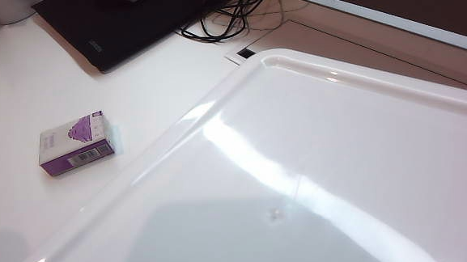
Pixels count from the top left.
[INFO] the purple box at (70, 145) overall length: 8 cm
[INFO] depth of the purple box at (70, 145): 40 cm
